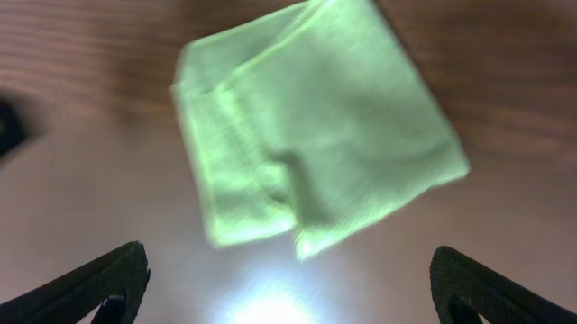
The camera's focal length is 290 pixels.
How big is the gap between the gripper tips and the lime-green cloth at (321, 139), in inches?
around 5.1 inches
